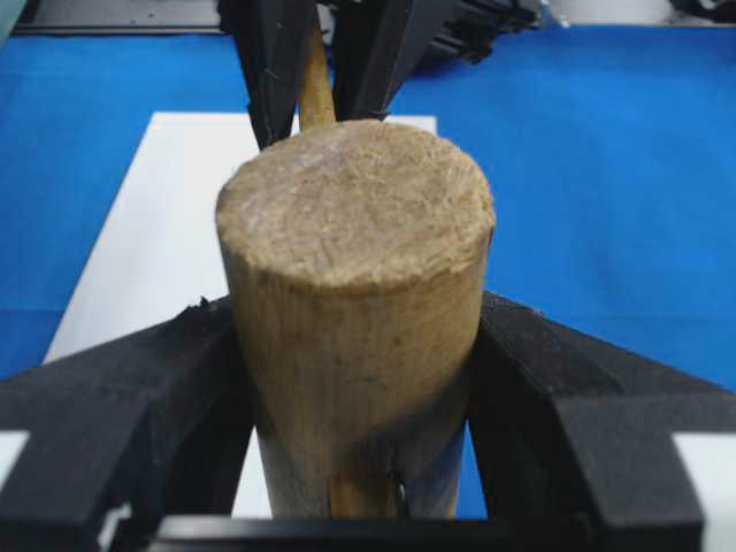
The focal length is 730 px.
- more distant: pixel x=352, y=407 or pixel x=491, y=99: Pixel x=491, y=99
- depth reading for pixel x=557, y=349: 11.2 centimeters
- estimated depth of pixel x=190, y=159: 54.3 centimeters
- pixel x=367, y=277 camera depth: 8.4 centimeters
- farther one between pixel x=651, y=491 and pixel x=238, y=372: Pixel x=238, y=372
